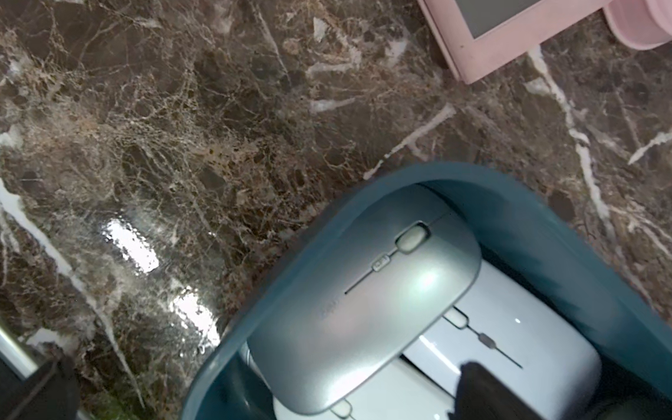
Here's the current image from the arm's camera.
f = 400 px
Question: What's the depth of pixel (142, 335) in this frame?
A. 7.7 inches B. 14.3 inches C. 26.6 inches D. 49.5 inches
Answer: A. 7.7 inches

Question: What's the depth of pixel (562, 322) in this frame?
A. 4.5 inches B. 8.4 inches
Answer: B. 8.4 inches

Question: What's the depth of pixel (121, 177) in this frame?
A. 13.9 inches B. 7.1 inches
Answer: B. 7.1 inches

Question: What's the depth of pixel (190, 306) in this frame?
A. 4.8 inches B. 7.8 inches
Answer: B. 7.8 inches

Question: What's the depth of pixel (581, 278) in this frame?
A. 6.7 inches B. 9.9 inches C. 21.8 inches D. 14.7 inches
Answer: A. 6.7 inches

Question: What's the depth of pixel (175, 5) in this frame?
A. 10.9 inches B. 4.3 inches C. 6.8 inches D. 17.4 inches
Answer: C. 6.8 inches

